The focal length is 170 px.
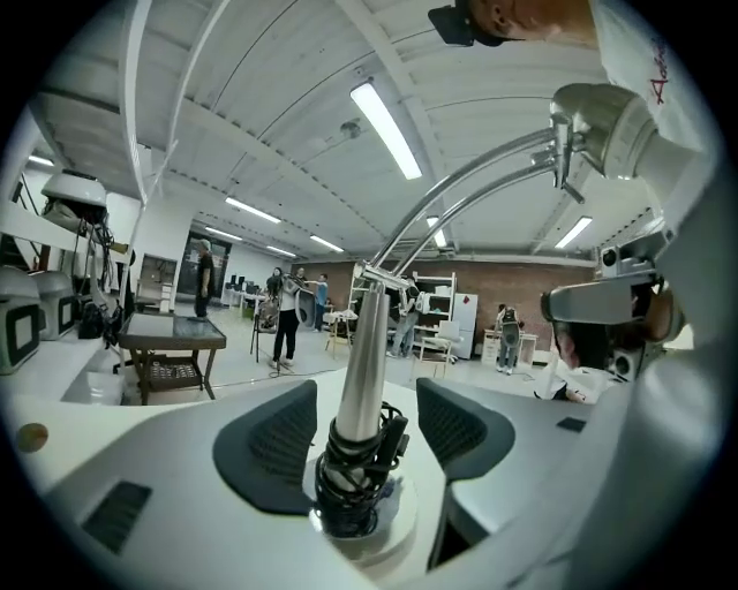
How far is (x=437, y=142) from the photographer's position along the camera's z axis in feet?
4.814

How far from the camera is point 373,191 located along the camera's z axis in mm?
2623

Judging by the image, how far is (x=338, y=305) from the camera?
16.407 ft

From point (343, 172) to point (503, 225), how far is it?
9.968 feet

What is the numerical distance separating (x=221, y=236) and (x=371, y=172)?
4.647 metres

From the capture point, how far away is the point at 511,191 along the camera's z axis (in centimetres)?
184.4

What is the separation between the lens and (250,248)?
4.567 metres

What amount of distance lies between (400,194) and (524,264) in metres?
3.550

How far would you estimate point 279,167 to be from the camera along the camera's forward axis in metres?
2.009

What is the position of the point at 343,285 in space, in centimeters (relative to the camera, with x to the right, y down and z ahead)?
(-65.6, -20.6, 501.5)

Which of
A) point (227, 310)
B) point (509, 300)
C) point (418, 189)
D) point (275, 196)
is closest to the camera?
point (418, 189)

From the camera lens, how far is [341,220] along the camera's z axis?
148.92 inches

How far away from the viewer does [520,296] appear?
3.347 meters

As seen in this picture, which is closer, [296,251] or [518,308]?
[518,308]

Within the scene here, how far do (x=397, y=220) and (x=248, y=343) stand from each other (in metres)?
3.641

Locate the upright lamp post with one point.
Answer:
(360, 345)

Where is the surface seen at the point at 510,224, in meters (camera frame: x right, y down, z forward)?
(2.727, -1.288, 2.595)

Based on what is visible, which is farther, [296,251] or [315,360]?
[296,251]
